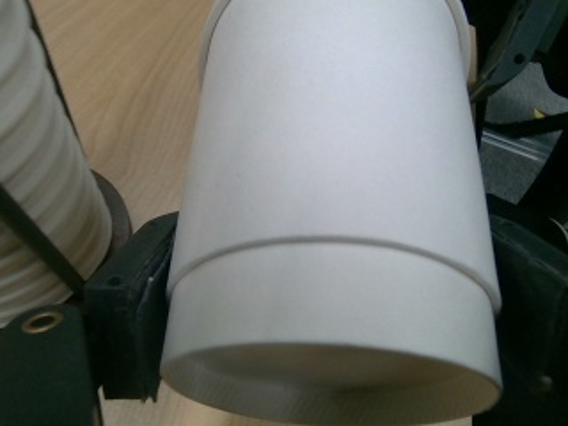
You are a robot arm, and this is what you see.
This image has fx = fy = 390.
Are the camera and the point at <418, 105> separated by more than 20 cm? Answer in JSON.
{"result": false}

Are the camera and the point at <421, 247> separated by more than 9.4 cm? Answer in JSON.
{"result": false}

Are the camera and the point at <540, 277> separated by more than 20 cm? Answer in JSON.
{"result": false}

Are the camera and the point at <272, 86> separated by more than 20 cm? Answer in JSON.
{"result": false}

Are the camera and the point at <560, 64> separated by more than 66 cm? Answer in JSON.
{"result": false}

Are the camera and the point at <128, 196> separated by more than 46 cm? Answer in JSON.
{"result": false}

